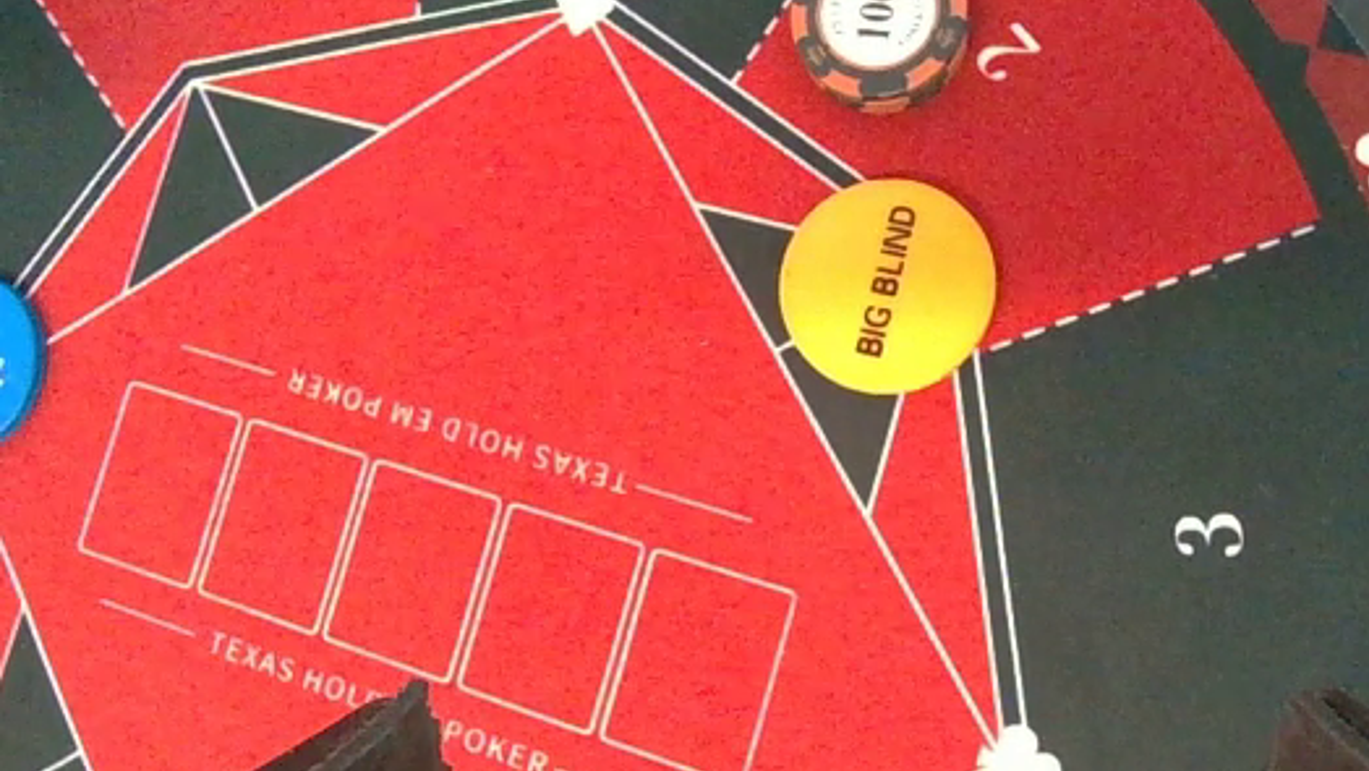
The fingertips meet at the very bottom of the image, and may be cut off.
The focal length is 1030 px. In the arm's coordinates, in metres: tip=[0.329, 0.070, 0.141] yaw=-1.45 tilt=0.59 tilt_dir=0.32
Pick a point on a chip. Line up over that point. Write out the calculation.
Chip: at (879, 11)
Going straight down, the gripper lands at: (929, 617)
Gap right in the picture ≈ -0.009 m
Gap up in the picture ≈ 0.134 m
Picture right, in the arm's axes = (cos(yaw), sin(yaw)) = (cos(-1.45), sin(-1.45)) = (0.121, -0.993)
Picture up, in the arm's axes = (-sin(yaw), cos(yaw)) = (0.993, 0.121)
Move = gap right × picture right + gap up × picture up = -0.009 × (0.121, -0.993) + 0.134 × (0.993, 0.121) = (0.132, 0.025) m
New position = tip + move = (0.329, 0.070) + (0.132, 0.025) = (0.461, 0.095) m
Distance to move = √(0.132² + 0.025²) = 0.134 m
Lined up to begin with (within 0.02 m)? 0.134 ≥ 0.02, so no
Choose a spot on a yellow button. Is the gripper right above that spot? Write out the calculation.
Yellow button: at (892, 278)
Going straight down, the gripper lands at: (929, 617)
Gap right in the picture ≈ -0.007 m
Gap up in the picture ≈ 0.075 m
Picture right, in the arm's axes = (cos(yaw), sin(yaw)) = (cos(-1.45), sin(-1.45)) = (0.121, -0.993)
Picture up, in the arm's axes = (-sin(yaw), cos(yaw)) = (0.993, 0.121)
Move = gap right × picture right + gap up × picture up = -0.007 × (0.121, -0.993) + 0.075 × (0.993, 0.121) = (0.074, 0.016) m
New position = tip + move = (0.329, 0.070) + (0.074, 0.016) = (0.403, 0.086) m
Distance to move = √(0.074² + 0.016²) = 0.076 m
Lined up (within 0.02 m)? 0.076 ≥ 0.02, so no
